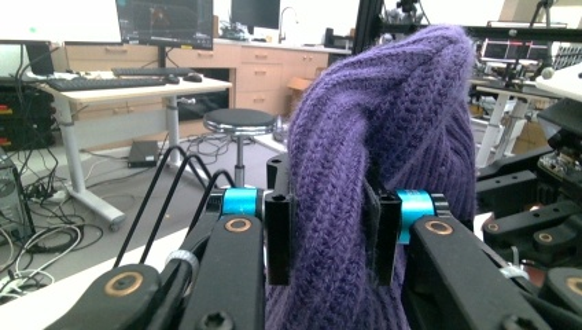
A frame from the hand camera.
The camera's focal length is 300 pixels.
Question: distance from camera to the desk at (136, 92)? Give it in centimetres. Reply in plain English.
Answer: Seen from the camera, the desk at (136, 92) lies at a depth of 124 centimetres.

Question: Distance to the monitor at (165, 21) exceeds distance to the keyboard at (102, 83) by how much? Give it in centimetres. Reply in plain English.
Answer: The depth gap between the keyboard at (102, 83) and the farther monitor at (165, 21) is 37 centimetres.

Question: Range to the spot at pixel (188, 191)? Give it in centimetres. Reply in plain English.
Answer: The spot at pixel (188, 191) sits 181 centimetres from the camera.

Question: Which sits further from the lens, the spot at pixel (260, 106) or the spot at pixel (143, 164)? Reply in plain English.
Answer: For the spot at pixel (143, 164) versus the spot at pixel (260, 106), the deeper object is the spot at pixel (260, 106).

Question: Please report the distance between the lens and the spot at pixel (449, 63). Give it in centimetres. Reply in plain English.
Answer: The spot at pixel (449, 63) is at a depth of 9 centimetres.

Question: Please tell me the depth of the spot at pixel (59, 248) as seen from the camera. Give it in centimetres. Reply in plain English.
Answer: Measured from the camera, the spot at pixel (59, 248) is 127 centimetres away.

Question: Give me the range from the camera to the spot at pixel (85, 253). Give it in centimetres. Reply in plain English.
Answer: Relative to the camera, the spot at pixel (85, 253) sits at a depth of 127 centimetres.

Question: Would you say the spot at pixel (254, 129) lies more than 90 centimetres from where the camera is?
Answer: yes

